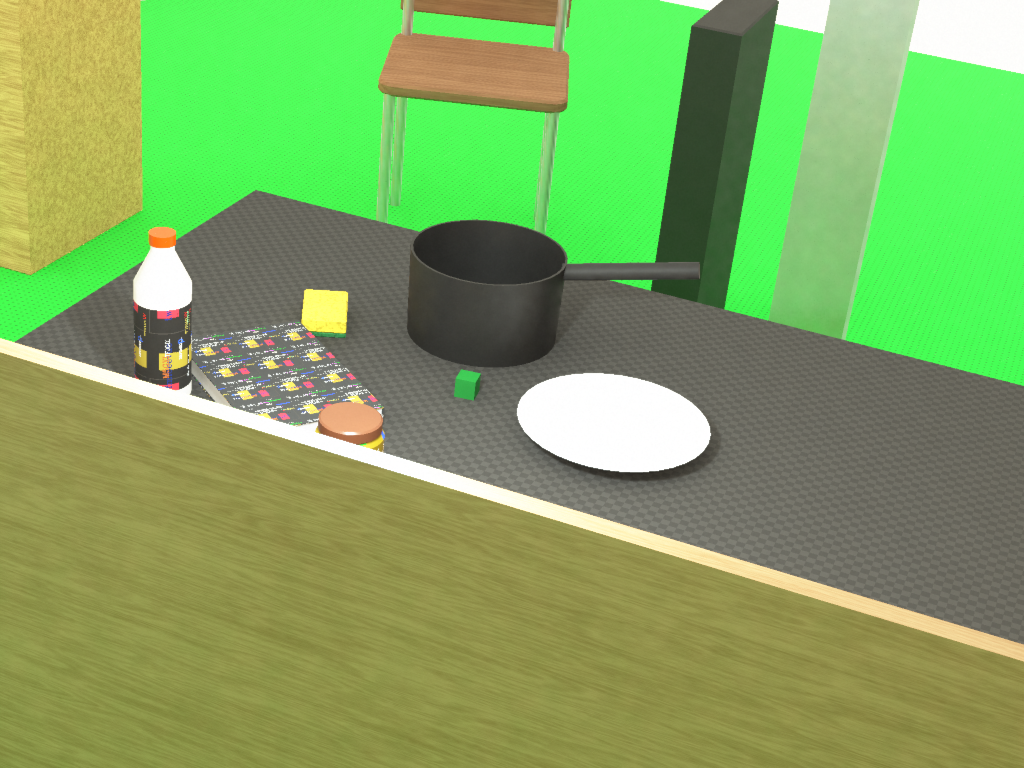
Q1. Find the distance between the spot at pixel (471, 342) and the camera.
A1. approximately 6.7 ft

Q2. How much is the distance from the pot at pixel (496, 310) to the block at pixel (467, 384)?
A2. approximately 0.4 ft

Q3. depth of the pot at pixel (496, 310)
A3. approximately 6.6 ft

Q4. How far back from the lens is the block at pixel (467, 384)?
A4. approximately 6.4 ft

